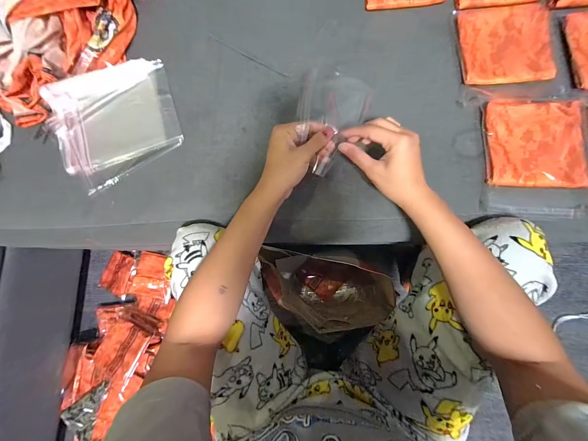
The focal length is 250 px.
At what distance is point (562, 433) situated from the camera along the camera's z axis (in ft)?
0.652

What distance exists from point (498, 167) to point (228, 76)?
434mm

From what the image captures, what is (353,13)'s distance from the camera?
1.383 feet

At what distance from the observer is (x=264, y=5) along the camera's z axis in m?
0.432

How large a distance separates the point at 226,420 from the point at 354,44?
0.615m

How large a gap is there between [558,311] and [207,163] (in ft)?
3.160

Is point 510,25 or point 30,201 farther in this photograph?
point 30,201

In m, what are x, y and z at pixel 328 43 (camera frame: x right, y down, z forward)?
(0.056, -0.287, 0.413)

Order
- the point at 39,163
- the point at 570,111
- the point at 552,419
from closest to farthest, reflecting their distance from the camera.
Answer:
the point at 552,419
the point at 570,111
the point at 39,163

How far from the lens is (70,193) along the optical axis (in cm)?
42.1

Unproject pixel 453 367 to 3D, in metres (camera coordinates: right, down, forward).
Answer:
(0.206, 0.189, 0.327)

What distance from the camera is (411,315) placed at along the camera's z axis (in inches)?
15.49

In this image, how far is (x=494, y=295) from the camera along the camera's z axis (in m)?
0.268

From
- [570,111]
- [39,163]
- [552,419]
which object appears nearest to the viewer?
[552,419]

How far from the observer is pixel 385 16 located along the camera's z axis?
0.416m

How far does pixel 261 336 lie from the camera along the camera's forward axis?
15.39 inches

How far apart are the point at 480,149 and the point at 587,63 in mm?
190

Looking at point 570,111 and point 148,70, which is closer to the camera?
point 570,111

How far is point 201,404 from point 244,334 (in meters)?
0.123

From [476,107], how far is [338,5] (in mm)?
278

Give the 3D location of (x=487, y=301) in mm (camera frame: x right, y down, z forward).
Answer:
(205, 85, 269)

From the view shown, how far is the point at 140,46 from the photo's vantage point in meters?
0.454
